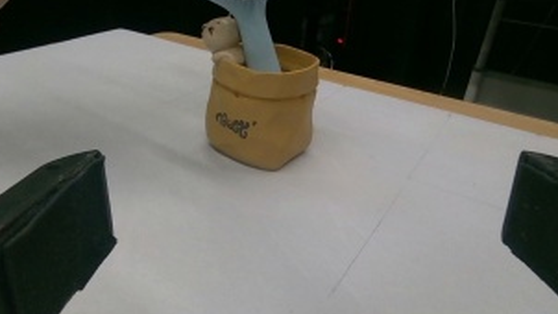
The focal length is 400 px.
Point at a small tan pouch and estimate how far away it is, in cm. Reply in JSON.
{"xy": [261, 102], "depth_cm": 27.2}
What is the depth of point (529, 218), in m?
0.078
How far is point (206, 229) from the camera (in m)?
0.241
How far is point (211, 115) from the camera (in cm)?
30.7
